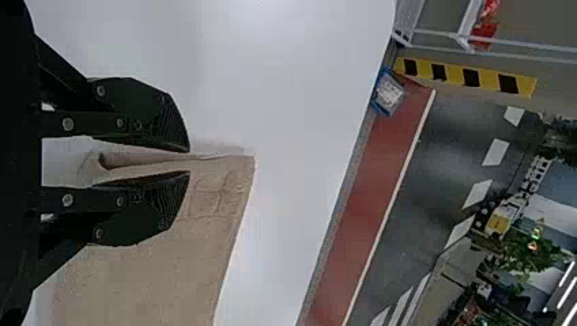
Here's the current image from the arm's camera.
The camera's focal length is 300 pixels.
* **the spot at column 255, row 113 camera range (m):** 0.34
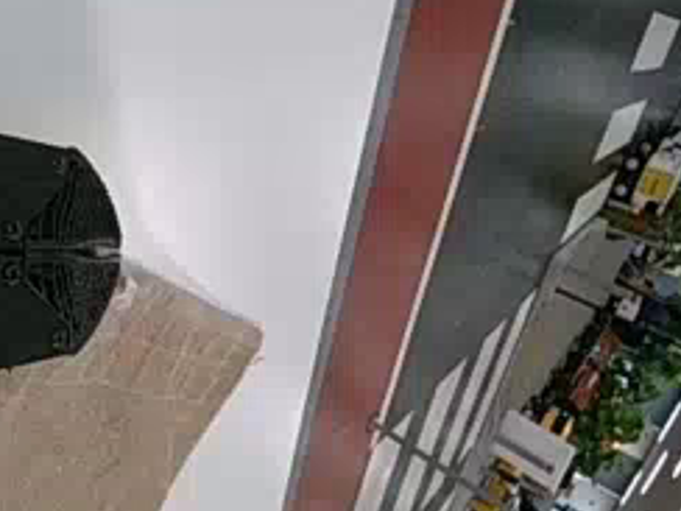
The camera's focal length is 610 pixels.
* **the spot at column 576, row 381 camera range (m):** 11.34
